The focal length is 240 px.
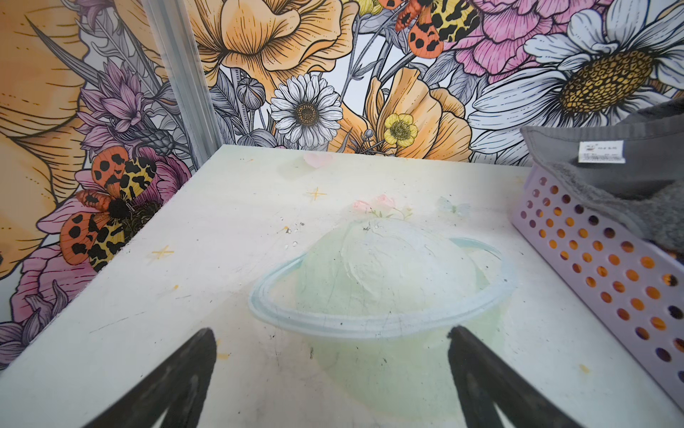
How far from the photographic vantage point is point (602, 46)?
1.070 feet

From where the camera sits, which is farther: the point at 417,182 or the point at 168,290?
the point at 417,182

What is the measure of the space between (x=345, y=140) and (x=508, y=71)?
26.6 centimetres

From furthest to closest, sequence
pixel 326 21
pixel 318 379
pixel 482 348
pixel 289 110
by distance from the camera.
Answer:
pixel 289 110
pixel 326 21
pixel 318 379
pixel 482 348

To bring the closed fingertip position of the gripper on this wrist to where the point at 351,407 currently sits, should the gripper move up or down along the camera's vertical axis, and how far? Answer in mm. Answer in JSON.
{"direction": "down", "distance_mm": 81}

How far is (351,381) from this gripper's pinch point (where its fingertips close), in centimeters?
11.4

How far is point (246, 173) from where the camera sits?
1.274 feet

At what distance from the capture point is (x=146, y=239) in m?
0.280

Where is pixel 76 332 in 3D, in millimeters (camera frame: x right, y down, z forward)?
(-217, 100, 203)

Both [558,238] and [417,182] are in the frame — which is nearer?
[558,238]

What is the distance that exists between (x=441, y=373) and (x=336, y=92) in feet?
1.236

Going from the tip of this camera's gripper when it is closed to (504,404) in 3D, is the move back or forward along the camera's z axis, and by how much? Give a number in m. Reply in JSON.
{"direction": "back", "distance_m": 0.027}

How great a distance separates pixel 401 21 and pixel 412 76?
7.2 centimetres

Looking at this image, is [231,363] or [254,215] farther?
[254,215]

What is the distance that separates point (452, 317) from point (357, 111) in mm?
324

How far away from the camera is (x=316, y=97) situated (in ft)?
1.345

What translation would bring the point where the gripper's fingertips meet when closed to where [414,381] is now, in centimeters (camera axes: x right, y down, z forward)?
(6.2, 7.3, 8.7)

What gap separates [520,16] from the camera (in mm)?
318

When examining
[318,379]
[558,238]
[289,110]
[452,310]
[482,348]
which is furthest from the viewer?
[289,110]

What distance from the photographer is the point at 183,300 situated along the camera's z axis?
0.225 m

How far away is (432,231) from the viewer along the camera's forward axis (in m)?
0.298

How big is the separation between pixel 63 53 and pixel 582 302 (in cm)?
56.1

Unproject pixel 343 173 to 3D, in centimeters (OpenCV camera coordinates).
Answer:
(1.6, -5.0, 39.1)

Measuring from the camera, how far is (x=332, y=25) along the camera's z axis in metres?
0.348

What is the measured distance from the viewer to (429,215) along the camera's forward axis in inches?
12.63

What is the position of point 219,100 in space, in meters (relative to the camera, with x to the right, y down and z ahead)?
(-0.205, -0.177, 0.431)

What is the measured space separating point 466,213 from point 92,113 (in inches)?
18.42
